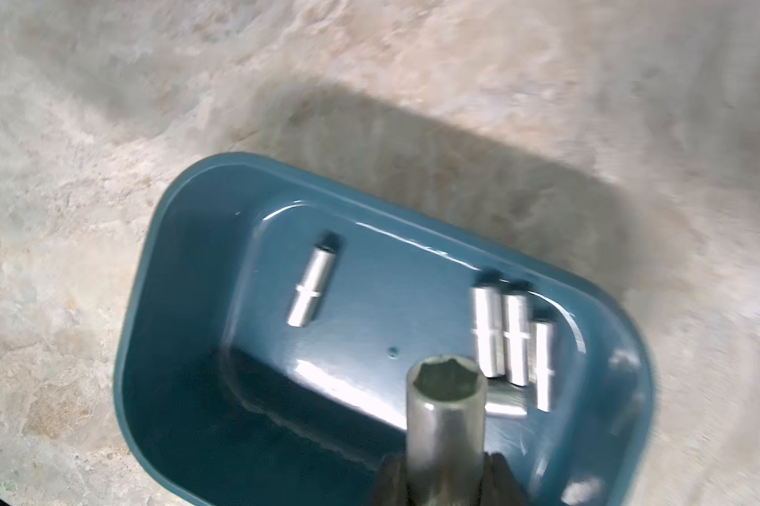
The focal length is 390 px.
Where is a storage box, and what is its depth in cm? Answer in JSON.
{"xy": [176, 391], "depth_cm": 22.4}
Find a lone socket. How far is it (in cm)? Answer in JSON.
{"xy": [312, 287], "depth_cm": 23.5}
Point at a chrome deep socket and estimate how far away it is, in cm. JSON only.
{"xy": [447, 422], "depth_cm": 6.9}
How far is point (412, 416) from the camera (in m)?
0.07
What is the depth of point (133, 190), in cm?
24.8
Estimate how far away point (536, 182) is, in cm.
21.8
